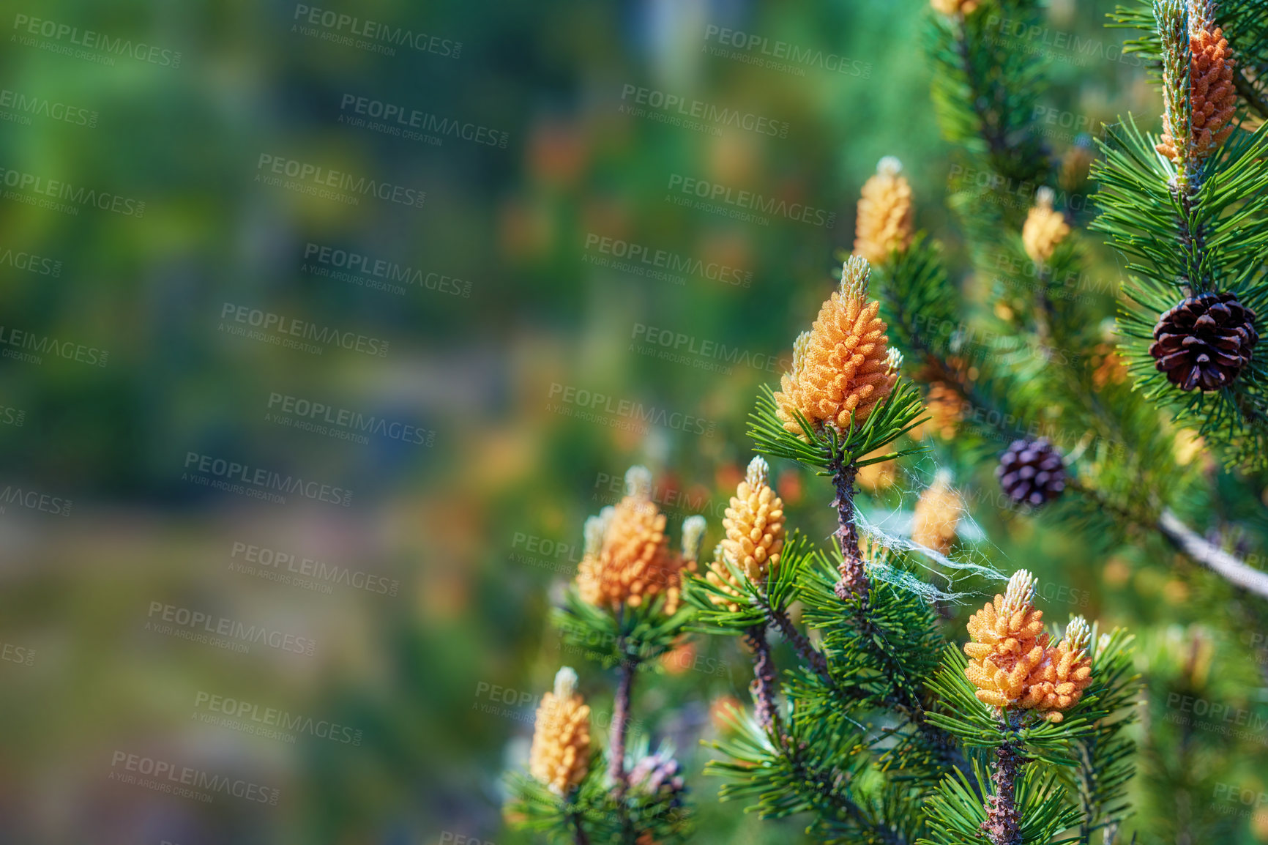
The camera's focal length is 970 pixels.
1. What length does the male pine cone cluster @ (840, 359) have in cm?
Around 4.6 cm
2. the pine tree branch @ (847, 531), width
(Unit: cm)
Around 0.7 cm
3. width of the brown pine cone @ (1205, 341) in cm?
Around 3.2 cm
